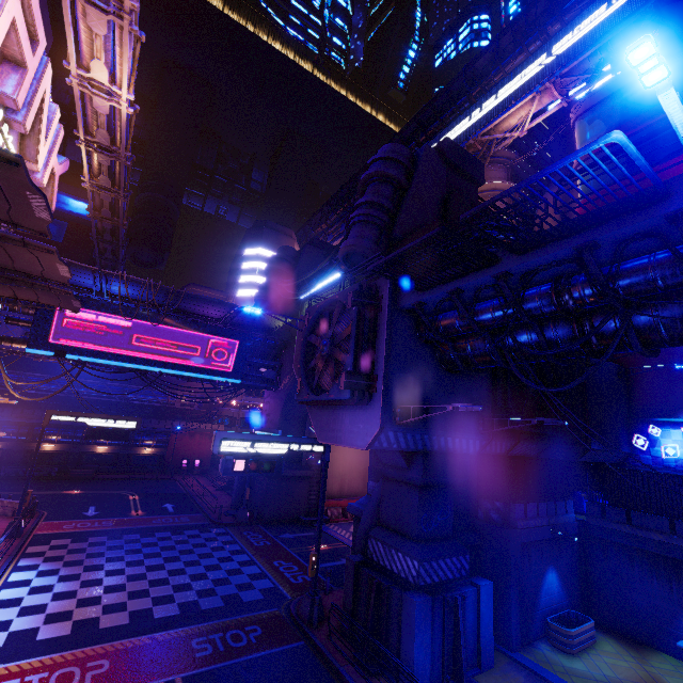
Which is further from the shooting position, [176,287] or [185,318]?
[176,287]

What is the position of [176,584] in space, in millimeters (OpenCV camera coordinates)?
(-7959, 11719, 16484)

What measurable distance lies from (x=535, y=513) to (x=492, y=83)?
42.1 metres

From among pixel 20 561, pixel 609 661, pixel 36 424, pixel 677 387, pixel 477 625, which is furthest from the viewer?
pixel 36 424

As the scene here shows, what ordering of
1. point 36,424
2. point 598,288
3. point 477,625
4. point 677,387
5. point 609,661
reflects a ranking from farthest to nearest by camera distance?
point 36,424 → point 677,387 → point 609,661 → point 477,625 → point 598,288

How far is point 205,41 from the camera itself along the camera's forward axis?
62812mm

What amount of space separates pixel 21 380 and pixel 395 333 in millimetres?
45981

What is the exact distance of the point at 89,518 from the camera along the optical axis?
24891mm

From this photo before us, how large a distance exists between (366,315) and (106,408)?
4511 cm

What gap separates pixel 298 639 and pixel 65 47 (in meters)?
96.3

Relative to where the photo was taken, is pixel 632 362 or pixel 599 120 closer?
pixel 632 362

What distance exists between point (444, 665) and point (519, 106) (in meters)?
42.2

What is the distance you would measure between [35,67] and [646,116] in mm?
36648

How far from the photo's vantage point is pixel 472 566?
48.4ft

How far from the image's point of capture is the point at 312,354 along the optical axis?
1484cm

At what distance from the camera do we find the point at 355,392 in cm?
1112

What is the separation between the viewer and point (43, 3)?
20.1m

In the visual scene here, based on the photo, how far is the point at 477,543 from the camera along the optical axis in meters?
14.7

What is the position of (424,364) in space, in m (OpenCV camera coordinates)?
(3.02, 0.84, 12.48)

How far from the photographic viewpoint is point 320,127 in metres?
76.4

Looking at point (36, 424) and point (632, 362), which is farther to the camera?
point (36, 424)

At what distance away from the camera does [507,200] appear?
134ft

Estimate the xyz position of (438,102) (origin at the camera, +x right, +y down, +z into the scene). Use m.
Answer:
(11.57, -28.57, 40.91)
